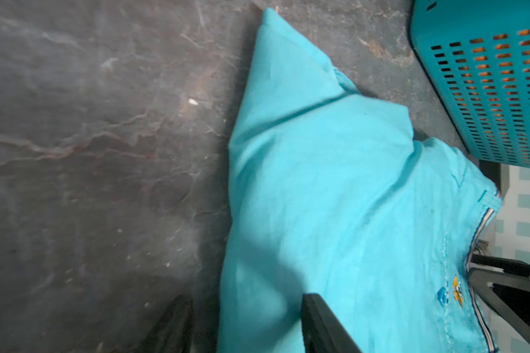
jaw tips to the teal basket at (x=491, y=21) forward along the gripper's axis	0.141 m
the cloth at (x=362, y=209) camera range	0.124 m
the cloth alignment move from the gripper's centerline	Right by 0.063 m, up by 0.018 m
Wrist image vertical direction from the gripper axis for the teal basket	Up
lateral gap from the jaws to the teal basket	Right by 0.184 m
